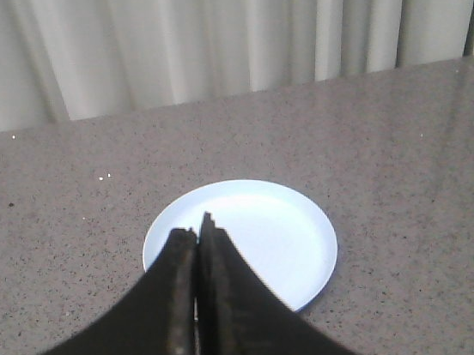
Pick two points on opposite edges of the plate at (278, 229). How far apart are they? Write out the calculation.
True size ≈ 18.5 cm
Edges: (160, 213), (335, 260)
Size in pixels = sqrt((335 - 160)^2 + (260 - 213)^2) = 181 px
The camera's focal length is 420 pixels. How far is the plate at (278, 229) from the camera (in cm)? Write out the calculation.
Distance = focal length * true size / size in pixels = 420 * 18.5 / 181 = 42.9 cm
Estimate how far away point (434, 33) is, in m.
0.68
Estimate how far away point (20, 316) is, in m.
0.40
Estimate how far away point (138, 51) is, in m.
0.68
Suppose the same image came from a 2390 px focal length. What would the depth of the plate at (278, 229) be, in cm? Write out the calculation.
Distance = focal length * true size / size in pixels = 2390 * 18.5 / 181 = 244.3 cm
